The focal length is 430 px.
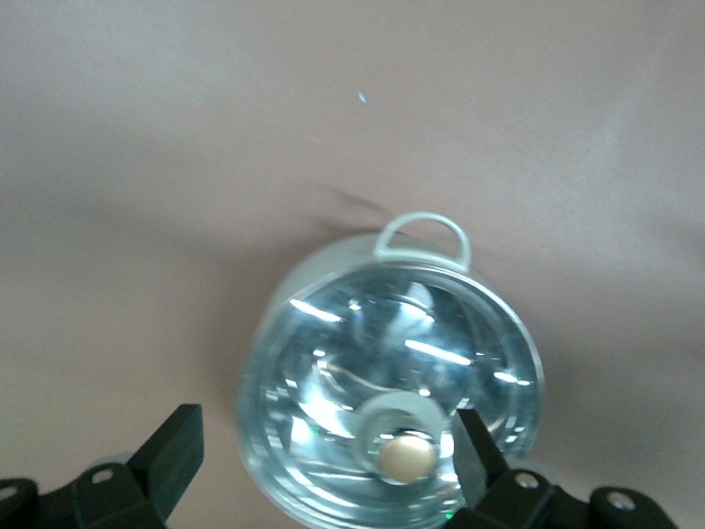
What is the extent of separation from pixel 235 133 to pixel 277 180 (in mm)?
59

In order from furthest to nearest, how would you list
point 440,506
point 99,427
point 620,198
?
1. point 99,427
2. point 620,198
3. point 440,506

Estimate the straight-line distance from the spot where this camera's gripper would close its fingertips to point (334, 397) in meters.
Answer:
0.224

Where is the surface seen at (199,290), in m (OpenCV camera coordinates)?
(-0.163, 0.022, 0.445)

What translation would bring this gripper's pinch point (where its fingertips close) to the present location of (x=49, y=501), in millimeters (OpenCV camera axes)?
(-63, -7, -63)

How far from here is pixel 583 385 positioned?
1.586ft

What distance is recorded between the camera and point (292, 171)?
0.422 metres

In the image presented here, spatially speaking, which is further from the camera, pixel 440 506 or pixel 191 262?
pixel 191 262

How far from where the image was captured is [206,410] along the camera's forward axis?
0.473 m

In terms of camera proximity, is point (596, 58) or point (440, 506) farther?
point (596, 58)

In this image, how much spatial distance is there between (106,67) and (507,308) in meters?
0.416

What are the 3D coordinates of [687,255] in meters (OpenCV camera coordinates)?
(0.357, -0.015, 0.455)

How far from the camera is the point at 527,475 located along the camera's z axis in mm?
105

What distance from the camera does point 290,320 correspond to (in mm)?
320

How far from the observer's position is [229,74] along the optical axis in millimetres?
400

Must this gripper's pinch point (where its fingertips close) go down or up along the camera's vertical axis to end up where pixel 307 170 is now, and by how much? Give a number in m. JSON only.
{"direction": "up", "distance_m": 0.160}

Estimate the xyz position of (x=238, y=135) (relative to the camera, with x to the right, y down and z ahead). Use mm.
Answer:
(-114, -130, 412)

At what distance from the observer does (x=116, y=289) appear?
44.2 centimetres

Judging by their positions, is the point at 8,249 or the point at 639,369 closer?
the point at 8,249

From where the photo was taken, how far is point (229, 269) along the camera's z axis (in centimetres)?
44.1

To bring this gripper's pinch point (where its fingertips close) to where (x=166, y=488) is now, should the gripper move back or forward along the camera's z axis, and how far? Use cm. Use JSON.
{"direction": "back", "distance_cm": 4.2}

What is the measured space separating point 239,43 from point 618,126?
1.236 feet

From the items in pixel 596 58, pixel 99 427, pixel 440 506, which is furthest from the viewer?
pixel 99 427

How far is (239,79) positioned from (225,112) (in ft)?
0.110

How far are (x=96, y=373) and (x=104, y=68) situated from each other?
0.311 metres

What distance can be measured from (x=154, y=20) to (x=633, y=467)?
0.710 m

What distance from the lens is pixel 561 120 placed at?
16.49 inches
